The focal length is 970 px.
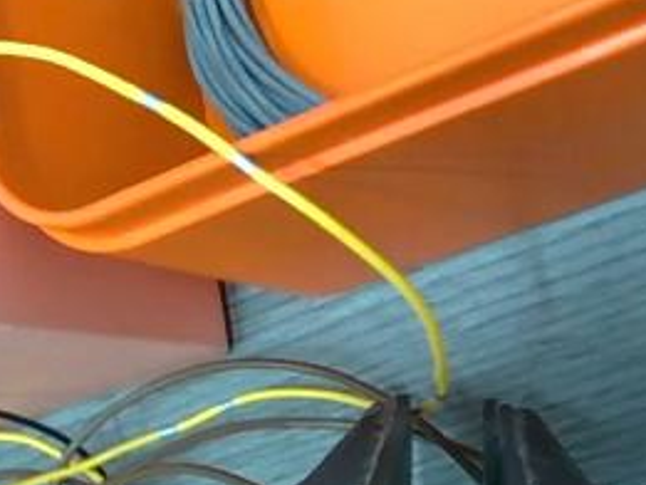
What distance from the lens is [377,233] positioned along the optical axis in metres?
0.145

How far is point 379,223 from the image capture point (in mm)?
142

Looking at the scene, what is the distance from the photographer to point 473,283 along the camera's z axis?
0.161 m

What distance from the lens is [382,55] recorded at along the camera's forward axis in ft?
0.577

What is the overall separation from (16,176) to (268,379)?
6.0 cm

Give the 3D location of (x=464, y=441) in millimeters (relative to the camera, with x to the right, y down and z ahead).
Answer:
(23, 33, 156)

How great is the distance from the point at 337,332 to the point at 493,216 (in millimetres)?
40

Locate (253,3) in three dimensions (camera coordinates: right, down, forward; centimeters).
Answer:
(-1.2, -4.5, 19.1)

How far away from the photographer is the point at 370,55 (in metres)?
0.177

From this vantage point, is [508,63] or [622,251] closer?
[508,63]

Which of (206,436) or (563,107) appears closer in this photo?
(563,107)

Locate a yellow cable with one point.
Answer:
(167, 100)

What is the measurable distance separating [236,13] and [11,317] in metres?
0.071

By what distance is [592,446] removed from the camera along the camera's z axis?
14.4cm

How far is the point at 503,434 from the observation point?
0.422 feet

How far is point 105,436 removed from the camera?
19.6 centimetres

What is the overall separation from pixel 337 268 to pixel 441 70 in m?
0.061

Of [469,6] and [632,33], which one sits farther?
[469,6]
